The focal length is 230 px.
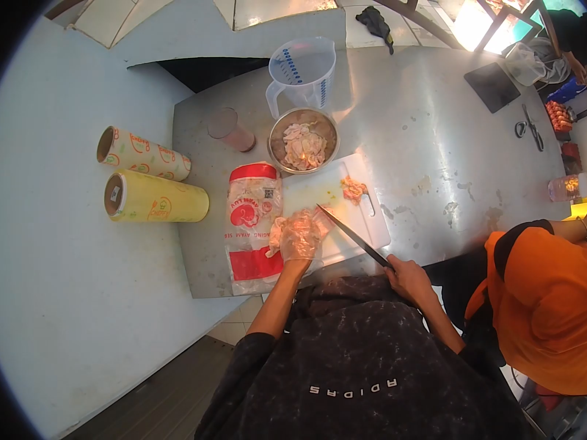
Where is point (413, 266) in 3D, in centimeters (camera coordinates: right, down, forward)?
(24.6, 9.7, 41.2)

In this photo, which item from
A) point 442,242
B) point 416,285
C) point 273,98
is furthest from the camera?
point 442,242

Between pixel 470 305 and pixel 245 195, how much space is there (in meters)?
0.632

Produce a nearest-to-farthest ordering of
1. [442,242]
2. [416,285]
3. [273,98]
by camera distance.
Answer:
[416,285]
[273,98]
[442,242]

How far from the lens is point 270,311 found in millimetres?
401

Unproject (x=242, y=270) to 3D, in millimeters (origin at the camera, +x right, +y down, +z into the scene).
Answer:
(-138, 136, 586)

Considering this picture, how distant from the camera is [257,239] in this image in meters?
0.563

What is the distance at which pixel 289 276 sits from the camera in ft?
1.457

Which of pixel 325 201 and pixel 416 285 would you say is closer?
pixel 416 285

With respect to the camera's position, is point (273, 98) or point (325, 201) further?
point (325, 201)

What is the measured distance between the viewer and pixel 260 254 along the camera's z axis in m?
0.578

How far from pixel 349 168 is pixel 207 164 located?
0.423 m

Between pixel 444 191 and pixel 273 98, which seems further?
pixel 444 191

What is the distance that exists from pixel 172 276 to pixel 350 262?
1.734ft

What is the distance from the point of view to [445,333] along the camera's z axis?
1.038ft

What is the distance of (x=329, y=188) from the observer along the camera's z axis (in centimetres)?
55.8

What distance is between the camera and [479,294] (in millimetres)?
365

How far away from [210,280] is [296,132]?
0.499 metres

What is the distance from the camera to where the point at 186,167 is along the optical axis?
2.129 ft

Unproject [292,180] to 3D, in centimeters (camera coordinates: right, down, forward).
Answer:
(-0.3, -10.3, 57.7)

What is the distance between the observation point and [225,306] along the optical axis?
881 mm

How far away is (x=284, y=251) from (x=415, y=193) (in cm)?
36.6

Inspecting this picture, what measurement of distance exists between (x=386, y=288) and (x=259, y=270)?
32.4 cm
